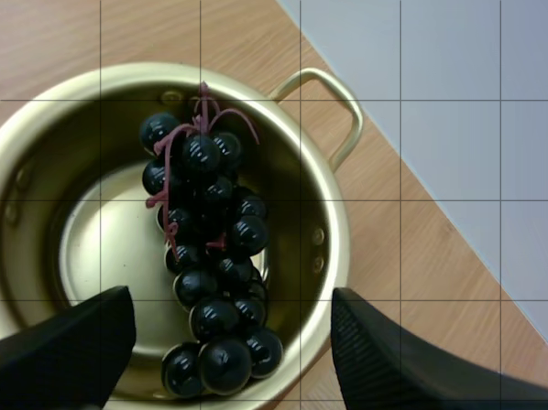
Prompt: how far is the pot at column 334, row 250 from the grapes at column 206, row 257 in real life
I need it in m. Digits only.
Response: 0.063

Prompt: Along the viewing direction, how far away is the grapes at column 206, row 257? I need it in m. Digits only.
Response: 0.168

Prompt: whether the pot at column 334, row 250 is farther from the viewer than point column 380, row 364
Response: Yes

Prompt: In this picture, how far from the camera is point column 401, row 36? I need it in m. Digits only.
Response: 0.361

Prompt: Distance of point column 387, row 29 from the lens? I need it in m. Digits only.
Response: 0.355

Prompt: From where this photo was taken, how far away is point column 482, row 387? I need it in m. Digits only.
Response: 0.056

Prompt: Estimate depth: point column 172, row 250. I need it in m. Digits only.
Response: 0.164

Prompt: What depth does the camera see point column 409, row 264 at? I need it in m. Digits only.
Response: 0.281

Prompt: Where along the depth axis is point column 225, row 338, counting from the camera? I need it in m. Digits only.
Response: 0.142

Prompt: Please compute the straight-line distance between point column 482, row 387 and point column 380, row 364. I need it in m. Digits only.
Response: 0.022

